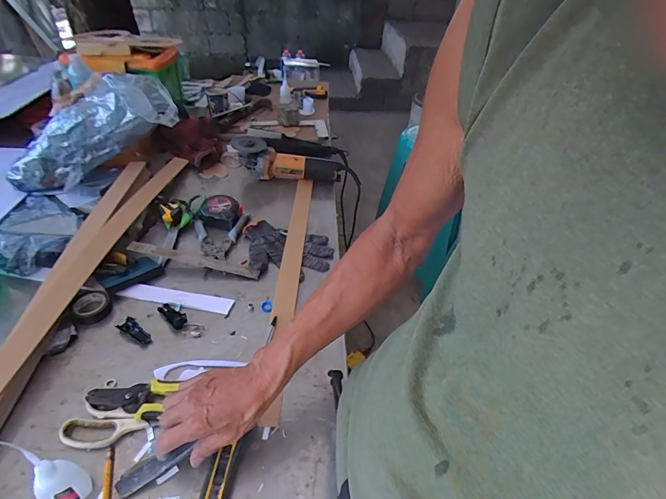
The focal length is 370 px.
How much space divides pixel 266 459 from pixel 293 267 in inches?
13.63

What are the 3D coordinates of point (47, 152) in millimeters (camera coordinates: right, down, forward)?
(-624, -212, 807)

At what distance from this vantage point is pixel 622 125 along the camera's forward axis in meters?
0.16

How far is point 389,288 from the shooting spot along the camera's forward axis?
0.45m

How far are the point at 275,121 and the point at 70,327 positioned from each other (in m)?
0.90

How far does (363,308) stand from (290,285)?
0.858 ft

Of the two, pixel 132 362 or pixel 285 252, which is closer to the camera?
pixel 132 362

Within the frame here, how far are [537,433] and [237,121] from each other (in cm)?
117.3

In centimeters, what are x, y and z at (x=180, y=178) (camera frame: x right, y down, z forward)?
(-38.6, -18.0, 93.5)

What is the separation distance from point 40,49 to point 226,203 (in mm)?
1963

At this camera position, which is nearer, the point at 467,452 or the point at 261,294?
the point at 467,452

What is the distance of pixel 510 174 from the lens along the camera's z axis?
0.738ft

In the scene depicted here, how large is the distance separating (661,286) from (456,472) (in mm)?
164

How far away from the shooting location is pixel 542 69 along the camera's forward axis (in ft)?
0.67

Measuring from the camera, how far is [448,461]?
241 millimetres

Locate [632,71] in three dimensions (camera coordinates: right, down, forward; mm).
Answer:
(126, -75, 155)

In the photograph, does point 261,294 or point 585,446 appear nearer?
point 585,446

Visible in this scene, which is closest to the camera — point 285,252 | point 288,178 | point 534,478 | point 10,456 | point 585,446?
point 585,446

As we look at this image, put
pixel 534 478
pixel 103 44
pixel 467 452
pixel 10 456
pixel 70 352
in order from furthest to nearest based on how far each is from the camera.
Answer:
pixel 103 44 > pixel 70 352 > pixel 10 456 > pixel 467 452 > pixel 534 478

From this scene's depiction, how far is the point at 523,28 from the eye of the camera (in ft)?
0.69

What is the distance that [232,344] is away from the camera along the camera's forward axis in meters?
0.58

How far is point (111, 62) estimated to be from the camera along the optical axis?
1.03 metres

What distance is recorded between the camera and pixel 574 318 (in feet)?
0.62
